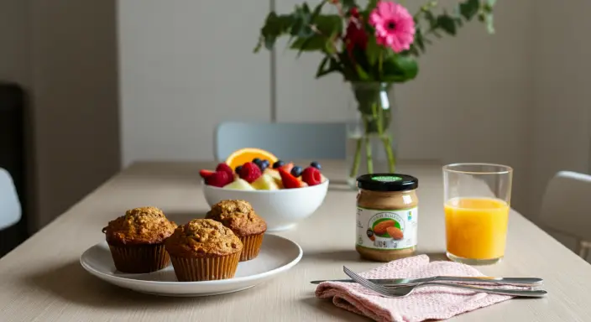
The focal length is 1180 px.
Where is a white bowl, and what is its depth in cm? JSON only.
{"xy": [274, 203], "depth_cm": 133.7}
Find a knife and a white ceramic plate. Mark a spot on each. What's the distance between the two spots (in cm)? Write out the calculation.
Knife: at (447, 279), depth: about 110.4 cm
White ceramic plate: at (170, 286), depth: about 105.6 cm
Difference in the image plane: about 25.5 cm
Depth difference = 110.4 - 105.6 = 4.8 cm
Total distance = sqrt(difference in the image plane^2 + depth difference^2) = sqrt(25.5^2 + 4.8^2) = 25.9 cm
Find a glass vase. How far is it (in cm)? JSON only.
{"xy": [370, 131], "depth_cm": 163.5}
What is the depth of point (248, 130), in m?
2.192
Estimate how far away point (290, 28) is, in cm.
156.6
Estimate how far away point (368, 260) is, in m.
1.227
